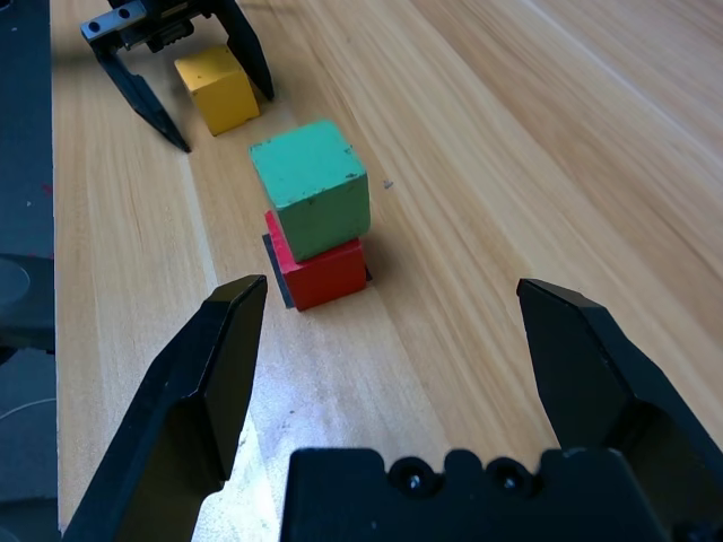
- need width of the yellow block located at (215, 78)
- Around 0.037 meters.
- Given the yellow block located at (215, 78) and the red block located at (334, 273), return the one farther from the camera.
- The yellow block.
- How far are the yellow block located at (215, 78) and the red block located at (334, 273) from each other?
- Around 0.167 meters.
